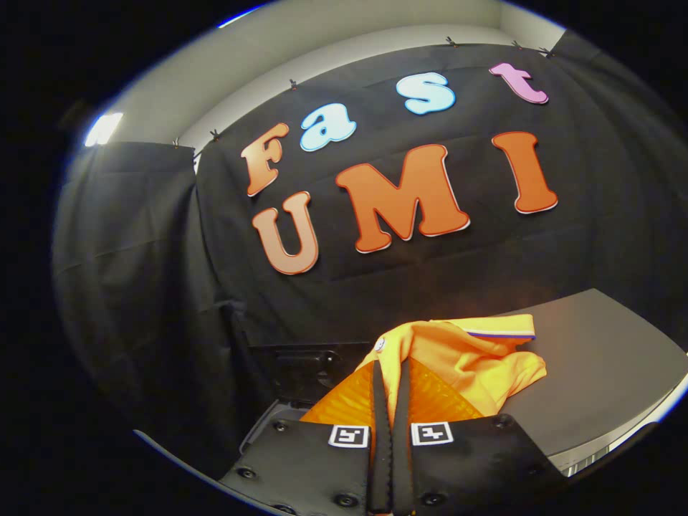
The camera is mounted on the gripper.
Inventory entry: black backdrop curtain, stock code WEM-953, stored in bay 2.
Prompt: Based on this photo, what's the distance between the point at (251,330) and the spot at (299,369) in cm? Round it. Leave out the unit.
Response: 61

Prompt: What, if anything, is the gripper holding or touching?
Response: A yellow-orange piece of fabric

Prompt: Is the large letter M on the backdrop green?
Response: No, the large letter M is orange.

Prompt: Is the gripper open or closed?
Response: Closed, or nearly so

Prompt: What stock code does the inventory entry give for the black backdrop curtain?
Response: The stock code given for the curtain is WEM-953.

